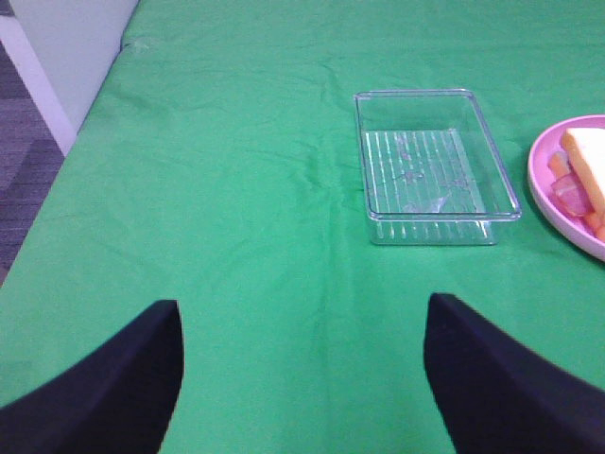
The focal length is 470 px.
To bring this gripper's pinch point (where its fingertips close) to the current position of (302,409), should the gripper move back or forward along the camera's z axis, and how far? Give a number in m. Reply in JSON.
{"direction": "forward", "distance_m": 0.228}

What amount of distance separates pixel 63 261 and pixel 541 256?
0.45m

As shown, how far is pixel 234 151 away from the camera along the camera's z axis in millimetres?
544

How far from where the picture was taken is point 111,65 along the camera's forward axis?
0.69 m

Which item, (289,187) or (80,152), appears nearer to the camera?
(289,187)

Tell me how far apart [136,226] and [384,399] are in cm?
28.6

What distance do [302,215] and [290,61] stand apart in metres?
0.30

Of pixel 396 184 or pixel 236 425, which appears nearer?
pixel 236 425

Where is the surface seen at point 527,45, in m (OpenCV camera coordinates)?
(0.333, -0.235, 0.689)

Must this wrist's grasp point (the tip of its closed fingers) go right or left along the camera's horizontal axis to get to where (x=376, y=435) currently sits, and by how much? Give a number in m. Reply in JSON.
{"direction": "right", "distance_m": 0.055}

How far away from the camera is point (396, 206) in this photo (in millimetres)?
479

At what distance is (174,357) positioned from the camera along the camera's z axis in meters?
0.11

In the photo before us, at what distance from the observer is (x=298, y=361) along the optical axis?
37.3cm

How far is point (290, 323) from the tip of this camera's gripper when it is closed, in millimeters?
283

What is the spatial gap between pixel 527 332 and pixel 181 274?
302 mm

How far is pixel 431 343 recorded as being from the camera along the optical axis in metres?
0.12

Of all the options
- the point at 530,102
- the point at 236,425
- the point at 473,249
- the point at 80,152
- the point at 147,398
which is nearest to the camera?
the point at 147,398

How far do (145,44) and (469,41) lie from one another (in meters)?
0.49

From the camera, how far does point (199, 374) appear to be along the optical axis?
0.37 m

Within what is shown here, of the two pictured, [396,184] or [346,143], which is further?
[346,143]

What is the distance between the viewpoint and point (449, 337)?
0.341ft

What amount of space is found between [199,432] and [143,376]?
0.28m

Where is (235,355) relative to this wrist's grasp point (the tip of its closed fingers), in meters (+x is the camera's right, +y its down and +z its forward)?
(-0.052, 0.088, 0.257)

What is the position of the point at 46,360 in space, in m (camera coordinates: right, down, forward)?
(-0.203, 0.124, 0.378)

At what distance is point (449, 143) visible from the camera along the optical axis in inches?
21.45

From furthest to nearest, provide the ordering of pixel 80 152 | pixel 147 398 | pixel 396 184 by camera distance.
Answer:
1. pixel 80 152
2. pixel 396 184
3. pixel 147 398

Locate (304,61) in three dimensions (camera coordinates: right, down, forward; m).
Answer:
(0.007, -0.209, 0.674)
